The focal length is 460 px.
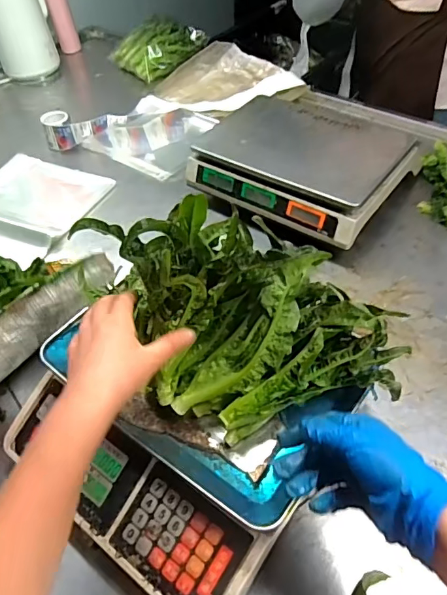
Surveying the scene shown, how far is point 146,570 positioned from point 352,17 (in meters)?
1.32

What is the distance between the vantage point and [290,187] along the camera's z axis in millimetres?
732

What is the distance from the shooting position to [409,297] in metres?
0.71

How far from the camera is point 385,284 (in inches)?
28.63

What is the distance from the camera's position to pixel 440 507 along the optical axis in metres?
0.29

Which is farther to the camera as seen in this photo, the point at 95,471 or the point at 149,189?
the point at 149,189

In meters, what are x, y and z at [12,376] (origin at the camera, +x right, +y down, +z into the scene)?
(-0.290, 0.108, 0.635)

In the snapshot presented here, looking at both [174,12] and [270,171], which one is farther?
[174,12]

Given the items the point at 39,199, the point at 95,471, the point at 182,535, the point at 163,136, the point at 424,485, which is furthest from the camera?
the point at 163,136

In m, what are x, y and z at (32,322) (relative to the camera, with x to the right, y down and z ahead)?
(-0.261, 0.034, 0.632)

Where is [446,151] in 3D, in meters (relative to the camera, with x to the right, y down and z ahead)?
(0.419, -0.275, 0.872)

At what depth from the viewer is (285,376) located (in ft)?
1.44

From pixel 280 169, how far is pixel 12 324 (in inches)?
18.38

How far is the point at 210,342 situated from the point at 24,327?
29.5 cm

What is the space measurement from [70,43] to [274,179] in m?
0.95

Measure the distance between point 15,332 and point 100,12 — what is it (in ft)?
4.27

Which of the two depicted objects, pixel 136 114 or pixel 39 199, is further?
pixel 136 114

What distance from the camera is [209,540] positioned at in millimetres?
439

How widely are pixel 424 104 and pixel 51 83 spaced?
0.97 meters

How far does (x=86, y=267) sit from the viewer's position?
2.154ft

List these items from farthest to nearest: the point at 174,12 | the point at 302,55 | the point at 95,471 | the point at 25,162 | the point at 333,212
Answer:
the point at 174,12 > the point at 302,55 > the point at 25,162 > the point at 333,212 > the point at 95,471

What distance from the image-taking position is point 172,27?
119.3cm

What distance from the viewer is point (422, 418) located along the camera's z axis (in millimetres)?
579
